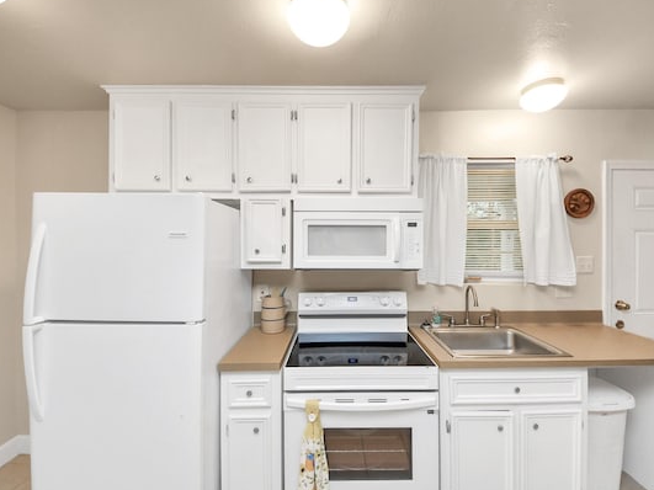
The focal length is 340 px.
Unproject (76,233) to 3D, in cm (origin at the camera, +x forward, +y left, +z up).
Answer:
(152, 109, 5)

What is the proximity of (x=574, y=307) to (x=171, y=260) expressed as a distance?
8.82 feet

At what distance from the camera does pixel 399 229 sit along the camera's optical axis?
6.41 ft

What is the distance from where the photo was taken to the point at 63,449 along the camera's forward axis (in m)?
1.52

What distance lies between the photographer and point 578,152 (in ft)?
7.88

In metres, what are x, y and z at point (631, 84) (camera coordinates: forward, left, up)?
(2.01, -1.88, 0.99)

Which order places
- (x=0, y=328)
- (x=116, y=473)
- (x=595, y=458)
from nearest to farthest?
(x=116, y=473), (x=595, y=458), (x=0, y=328)

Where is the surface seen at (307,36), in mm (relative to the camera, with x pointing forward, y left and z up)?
(1335, 75, 825)

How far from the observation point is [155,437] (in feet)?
4.91

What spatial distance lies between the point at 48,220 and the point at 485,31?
2.14 m

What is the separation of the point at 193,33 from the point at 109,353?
1.49m

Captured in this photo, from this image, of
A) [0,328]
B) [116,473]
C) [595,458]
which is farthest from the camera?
[0,328]

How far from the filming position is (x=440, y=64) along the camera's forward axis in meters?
1.81

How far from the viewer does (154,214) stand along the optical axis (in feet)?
4.95

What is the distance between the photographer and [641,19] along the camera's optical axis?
1417 millimetres

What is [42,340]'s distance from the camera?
4.95ft

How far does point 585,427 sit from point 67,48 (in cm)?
322

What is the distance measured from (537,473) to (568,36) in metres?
2.14

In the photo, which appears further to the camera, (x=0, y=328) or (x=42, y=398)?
(x=0, y=328)

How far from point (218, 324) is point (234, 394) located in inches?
13.8

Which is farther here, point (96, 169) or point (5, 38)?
point (96, 169)

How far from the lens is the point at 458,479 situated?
1.66 m
